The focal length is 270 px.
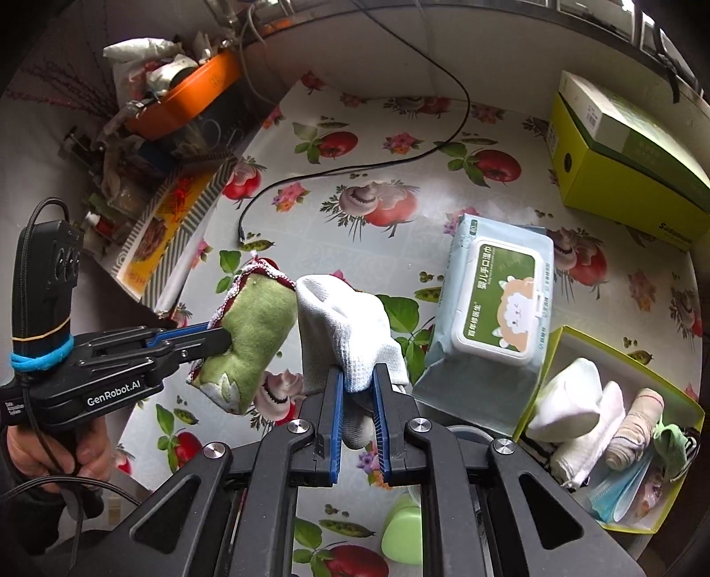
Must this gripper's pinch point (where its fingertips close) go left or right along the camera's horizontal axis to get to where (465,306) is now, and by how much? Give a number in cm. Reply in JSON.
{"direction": "right", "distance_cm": 7.8}

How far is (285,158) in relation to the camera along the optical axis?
394 millimetres

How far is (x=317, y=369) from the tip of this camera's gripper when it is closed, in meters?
0.019

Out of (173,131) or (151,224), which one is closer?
(173,131)

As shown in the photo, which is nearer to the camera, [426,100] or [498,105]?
[498,105]

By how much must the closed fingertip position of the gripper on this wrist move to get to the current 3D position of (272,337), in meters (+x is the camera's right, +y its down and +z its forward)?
(-0.058, -0.012, 0.052)

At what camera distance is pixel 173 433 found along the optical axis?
288 mm

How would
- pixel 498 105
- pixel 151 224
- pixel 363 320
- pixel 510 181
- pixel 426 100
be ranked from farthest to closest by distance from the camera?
1. pixel 151 224
2. pixel 426 100
3. pixel 498 105
4. pixel 510 181
5. pixel 363 320

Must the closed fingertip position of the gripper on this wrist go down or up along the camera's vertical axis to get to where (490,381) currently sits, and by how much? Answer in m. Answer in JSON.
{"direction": "down", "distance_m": 0.022}

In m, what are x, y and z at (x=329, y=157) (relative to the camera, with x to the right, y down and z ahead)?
(-0.040, -0.224, 0.380)

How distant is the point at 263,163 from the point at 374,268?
27.2cm

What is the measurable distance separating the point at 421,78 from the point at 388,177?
0.222 m

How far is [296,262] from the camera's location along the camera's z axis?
0.322 m

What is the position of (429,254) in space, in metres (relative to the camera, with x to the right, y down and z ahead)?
(0.079, -0.050, 0.278)

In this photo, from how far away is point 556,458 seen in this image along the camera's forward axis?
0.145 meters

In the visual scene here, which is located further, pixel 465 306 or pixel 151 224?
pixel 151 224

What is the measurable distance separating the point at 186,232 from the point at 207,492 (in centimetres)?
47.2

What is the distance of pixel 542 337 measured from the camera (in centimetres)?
16.4

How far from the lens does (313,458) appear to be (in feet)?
0.230

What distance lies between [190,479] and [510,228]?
25.9 cm

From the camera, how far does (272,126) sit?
1.231 feet

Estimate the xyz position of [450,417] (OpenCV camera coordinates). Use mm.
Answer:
(82, 98, 208)

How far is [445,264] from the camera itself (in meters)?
0.270

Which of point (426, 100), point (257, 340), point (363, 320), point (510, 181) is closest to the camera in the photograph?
point (363, 320)

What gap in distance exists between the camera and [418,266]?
0.277 meters

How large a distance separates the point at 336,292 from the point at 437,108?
1.392 feet

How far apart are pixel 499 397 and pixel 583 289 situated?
0.165 m
